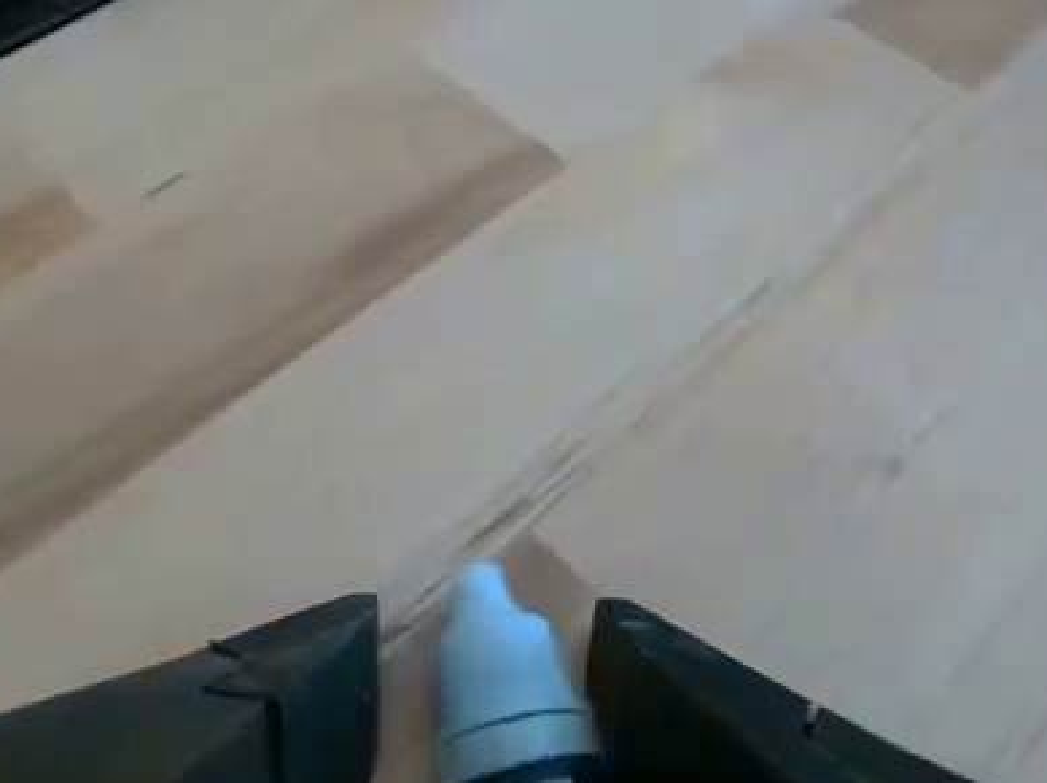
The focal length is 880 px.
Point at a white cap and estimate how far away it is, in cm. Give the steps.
Pixel: (510, 698)
Opposite edges: (469, 568), (519, 764)
Size in pixels = √((519 - 469)² + (764 - 568)²) = 202 px
Real size ≈ 2.1 cm
Depth = focal length × real size / size in pixels = 880 × 2.1 / 202 = 9.1 cm
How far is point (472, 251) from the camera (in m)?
0.119
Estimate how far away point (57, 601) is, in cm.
9.8
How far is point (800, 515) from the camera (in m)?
0.103
